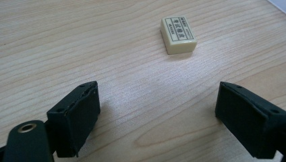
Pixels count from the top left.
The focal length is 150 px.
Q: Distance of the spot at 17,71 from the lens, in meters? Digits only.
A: 0.117
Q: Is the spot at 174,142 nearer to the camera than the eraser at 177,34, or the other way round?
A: spot at 174,142
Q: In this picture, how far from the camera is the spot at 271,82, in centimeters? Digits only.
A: 11.3
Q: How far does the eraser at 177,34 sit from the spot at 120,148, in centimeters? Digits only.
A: 9.4
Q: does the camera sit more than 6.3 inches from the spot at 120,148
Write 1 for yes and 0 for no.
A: 0
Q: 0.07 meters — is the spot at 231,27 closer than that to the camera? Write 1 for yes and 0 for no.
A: 0
